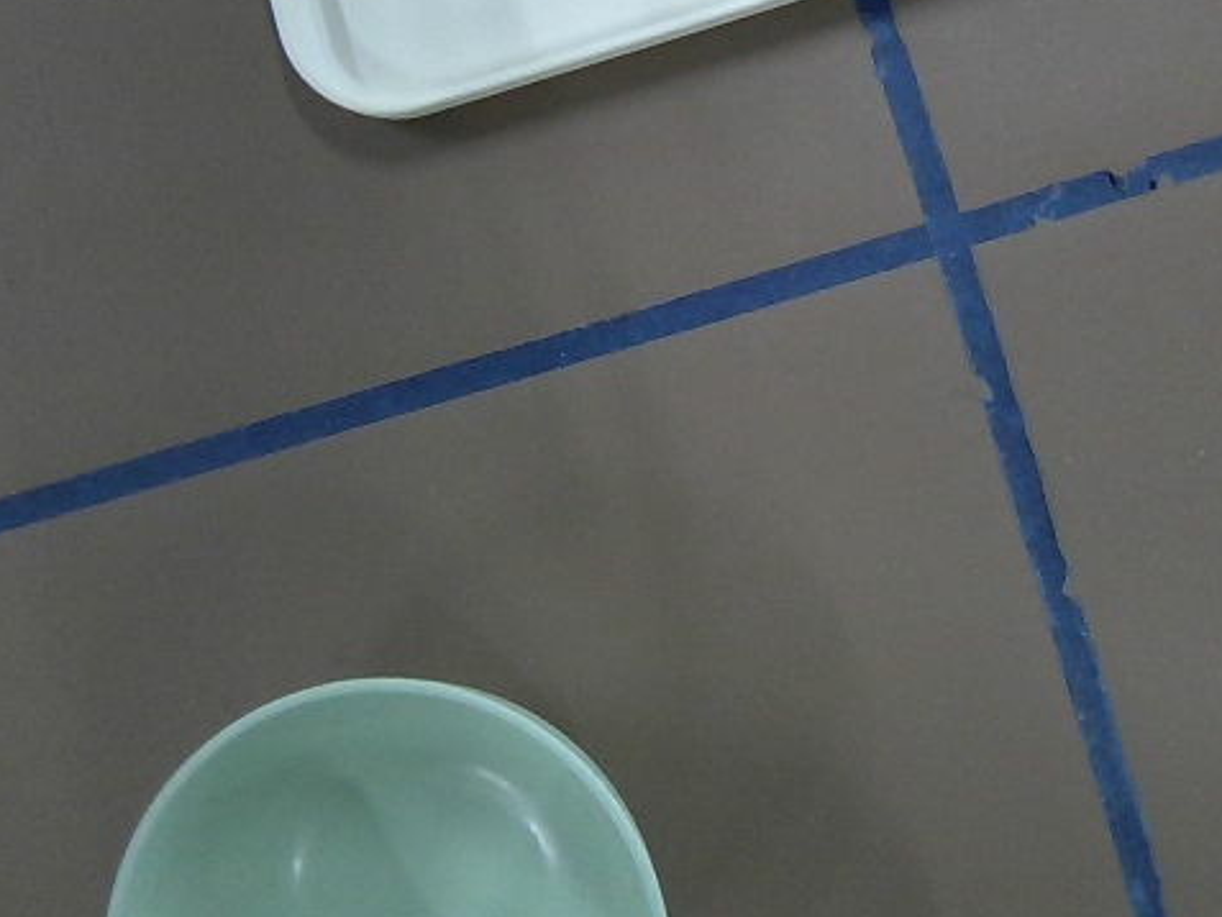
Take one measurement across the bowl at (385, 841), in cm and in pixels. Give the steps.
Actual span ≈ 12.1 cm
Edge pixels: (131, 842), (641, 842)
Span in pixels = 641 − 131 = 510 px
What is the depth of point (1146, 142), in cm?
33.4
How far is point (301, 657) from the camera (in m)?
0.340
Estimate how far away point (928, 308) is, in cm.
33.5
